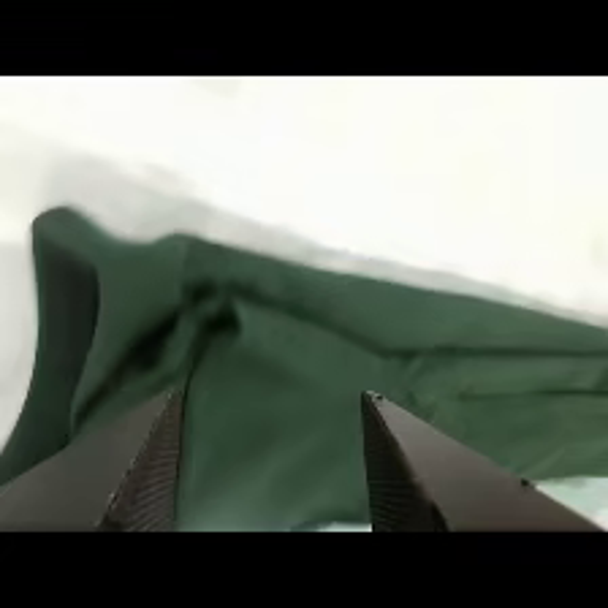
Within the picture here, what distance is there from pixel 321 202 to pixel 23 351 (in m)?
0.18

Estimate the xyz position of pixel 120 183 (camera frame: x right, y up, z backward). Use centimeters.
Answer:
(-7.3, 5.9, -29.2)

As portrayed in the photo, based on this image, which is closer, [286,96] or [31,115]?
[31,115]

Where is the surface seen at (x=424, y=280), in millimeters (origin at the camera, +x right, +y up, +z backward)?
(99, 24, -456)

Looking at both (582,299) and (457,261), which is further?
(582,299)

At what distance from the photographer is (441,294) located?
0.45m

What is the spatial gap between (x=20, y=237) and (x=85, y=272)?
1.20 inches

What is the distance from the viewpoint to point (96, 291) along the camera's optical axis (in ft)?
0.95

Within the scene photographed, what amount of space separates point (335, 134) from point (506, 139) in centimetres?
17.9

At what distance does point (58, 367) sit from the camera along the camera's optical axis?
11.30 inches

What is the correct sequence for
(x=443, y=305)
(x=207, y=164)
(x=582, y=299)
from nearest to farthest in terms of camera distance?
(x=207, y=164) → (x=443, y=305) → (x=582, y=299)

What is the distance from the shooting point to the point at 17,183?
10.34 inches

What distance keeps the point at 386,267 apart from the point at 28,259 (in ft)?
0.76

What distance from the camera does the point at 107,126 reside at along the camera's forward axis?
0.28 meters

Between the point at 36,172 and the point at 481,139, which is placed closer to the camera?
the point at 36,172

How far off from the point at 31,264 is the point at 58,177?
3.9cm

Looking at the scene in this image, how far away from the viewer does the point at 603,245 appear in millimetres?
620

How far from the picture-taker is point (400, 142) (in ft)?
1.33

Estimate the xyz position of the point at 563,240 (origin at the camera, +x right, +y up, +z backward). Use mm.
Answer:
(246, 66, -572)

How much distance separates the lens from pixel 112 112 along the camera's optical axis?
0.914 ft

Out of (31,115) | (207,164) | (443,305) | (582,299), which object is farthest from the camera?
(582,299)

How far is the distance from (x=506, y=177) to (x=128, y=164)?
0.31 meters

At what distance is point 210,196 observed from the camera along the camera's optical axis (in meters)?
0.33
